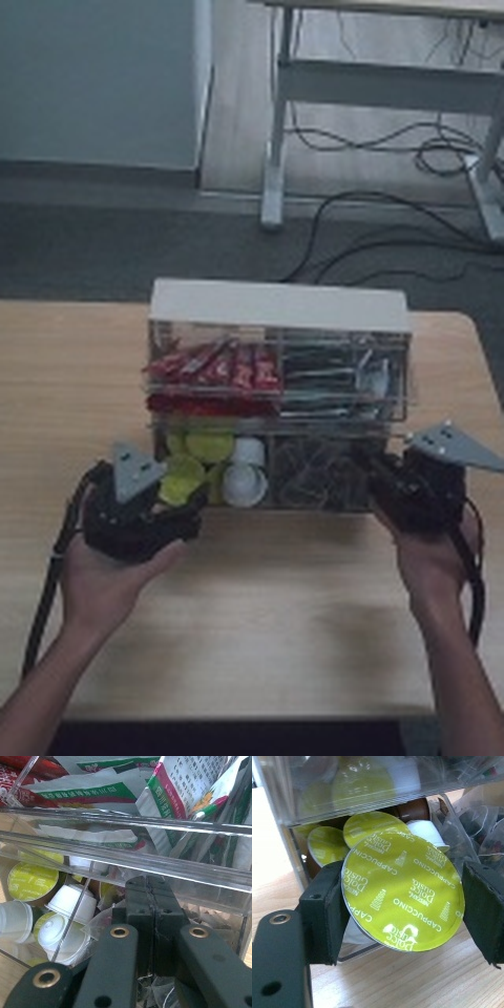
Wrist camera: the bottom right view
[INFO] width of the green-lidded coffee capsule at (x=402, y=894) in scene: 4.8 centimetres
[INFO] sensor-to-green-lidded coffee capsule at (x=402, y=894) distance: 8.2 centimetres
